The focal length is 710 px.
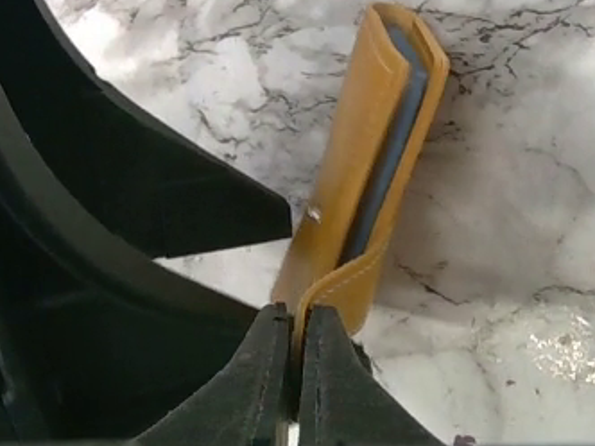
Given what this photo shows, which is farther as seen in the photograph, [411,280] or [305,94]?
[305,94]

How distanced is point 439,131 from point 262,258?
3.77 inches

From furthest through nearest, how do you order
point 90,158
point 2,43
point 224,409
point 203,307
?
point 90,158
point 2,43
point 203,307
point 224,409

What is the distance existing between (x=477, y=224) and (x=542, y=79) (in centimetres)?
4.7

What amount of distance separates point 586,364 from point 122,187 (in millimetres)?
151

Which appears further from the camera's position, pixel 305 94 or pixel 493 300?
pixel 305 94

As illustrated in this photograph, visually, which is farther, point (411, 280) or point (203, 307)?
point (411, 280)

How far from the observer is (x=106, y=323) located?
147 millimetres

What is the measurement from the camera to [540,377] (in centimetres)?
20.6

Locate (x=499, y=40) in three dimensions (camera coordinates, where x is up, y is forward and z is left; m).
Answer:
(0.053, 0.200, -0.058)

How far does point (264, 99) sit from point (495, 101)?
0.315 feet

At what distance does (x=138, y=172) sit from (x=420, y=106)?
105 mm

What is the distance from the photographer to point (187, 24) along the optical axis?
292 millimetres

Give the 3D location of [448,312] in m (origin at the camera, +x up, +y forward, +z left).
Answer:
(-0.029, 0.224, -0.049)

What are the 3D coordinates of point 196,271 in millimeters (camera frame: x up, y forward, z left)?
(-21, 312, 44)

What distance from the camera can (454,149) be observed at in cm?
21.5

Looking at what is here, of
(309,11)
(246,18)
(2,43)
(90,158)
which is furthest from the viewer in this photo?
(246,18)

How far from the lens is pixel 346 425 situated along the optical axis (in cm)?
8.4

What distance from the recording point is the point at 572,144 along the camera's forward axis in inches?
7.46

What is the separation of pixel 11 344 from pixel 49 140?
0.311 feet

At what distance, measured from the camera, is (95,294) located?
0.141 m

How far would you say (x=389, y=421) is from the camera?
0.084 meters

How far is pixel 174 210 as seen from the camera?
23.7 cm
